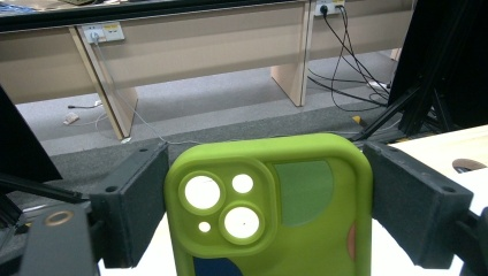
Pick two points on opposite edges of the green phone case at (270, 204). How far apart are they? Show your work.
Physical span ≈ 6.6 cm
Edges: (166, 204), (371, 204)
Span in pixels = 371 − 166 = 205 px
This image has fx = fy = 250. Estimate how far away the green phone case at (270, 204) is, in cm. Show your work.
Depth = focal length × physical span ÷ span in pixels = 250 × 6.6 ÷ 205 = 8.0 cm
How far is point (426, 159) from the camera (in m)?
0.392
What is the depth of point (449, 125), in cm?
118.0
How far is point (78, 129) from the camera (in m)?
1.728
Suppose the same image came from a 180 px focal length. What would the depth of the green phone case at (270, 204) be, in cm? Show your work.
Depth = focal length × physical span ÷ span in pixels = 180 × 6.6 ÷ 205 = 5.8 cm
